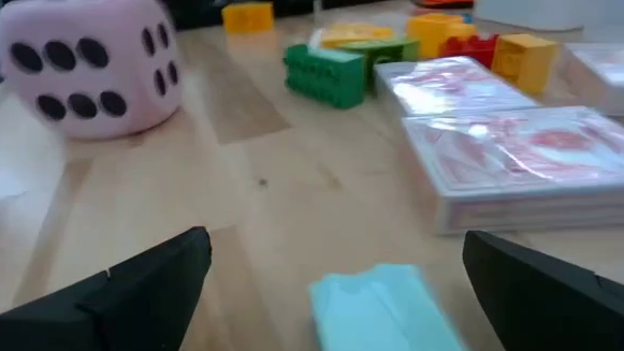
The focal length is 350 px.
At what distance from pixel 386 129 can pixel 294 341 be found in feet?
0.525

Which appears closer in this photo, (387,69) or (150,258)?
(150,258)

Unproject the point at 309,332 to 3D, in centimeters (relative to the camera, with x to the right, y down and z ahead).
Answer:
(-0.1, 5.1, 11.3)

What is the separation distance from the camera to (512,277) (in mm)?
85

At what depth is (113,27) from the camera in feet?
0.669

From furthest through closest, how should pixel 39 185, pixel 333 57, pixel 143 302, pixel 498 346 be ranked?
pixel 333 57
pixel 39 185
pixel 498 346
pixel 143 302

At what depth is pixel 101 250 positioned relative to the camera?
150 mm

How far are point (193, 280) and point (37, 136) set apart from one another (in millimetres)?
237

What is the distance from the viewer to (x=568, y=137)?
0.539 feet

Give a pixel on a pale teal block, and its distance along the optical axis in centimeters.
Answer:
(382,317), 9.5 centimeters

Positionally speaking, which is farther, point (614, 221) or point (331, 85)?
point (331, 85)

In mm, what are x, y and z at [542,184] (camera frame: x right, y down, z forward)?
(90, 3, 137)

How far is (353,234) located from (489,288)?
0.209 feet

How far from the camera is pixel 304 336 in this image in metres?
0.112

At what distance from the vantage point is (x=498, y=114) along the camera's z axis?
0.188m

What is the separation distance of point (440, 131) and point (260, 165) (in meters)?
0.099

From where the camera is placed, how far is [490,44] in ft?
0.985

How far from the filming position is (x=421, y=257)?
0.449 feet
